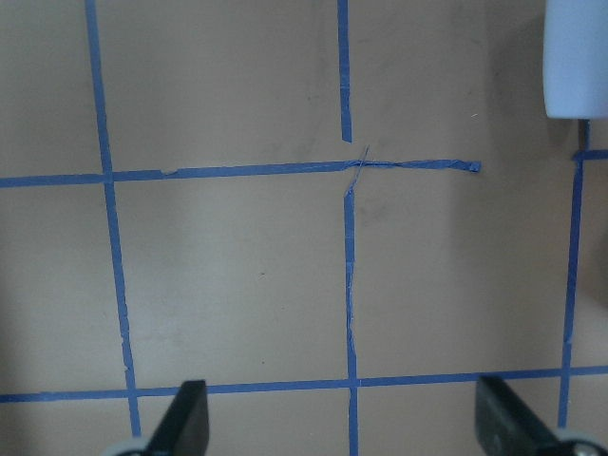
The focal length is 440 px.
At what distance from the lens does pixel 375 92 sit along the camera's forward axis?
0.437 meters

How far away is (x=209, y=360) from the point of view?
47.8 centimetres

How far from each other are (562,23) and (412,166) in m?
0.179

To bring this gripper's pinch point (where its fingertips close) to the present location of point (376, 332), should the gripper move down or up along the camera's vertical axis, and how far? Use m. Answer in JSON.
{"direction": "down", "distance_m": 0.053}

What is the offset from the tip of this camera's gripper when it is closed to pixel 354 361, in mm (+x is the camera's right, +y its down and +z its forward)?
(42, 86, 320)

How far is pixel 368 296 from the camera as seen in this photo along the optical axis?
18.48 inches

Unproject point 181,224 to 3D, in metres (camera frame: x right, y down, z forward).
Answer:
(-0.127, -0.005, 0.456)

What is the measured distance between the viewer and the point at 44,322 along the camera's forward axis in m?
0.471

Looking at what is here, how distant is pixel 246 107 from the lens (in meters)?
0.439

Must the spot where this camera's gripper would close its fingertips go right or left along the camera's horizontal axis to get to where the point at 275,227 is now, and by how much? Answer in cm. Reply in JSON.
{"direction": "left", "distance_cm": 4.3}

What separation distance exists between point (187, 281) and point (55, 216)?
0.150 m

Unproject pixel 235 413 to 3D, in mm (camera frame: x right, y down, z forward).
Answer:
(-78, 204, 488)

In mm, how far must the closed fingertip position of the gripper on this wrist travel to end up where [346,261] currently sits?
305

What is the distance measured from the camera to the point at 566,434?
1.622 ft

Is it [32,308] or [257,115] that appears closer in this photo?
[257,115]

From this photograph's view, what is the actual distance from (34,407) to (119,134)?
0.316m

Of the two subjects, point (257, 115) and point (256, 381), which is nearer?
point (257, 115)

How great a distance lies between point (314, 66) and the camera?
43.3cm

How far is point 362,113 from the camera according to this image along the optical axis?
0.440 metres

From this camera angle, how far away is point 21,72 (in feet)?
1.416

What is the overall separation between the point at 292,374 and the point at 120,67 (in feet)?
1.188

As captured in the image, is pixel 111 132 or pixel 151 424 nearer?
pixel 111 132

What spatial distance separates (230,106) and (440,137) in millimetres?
213

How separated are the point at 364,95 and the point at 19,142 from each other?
1.145 ft

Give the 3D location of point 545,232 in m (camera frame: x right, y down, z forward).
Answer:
(0.251, 0.003, 0.460)
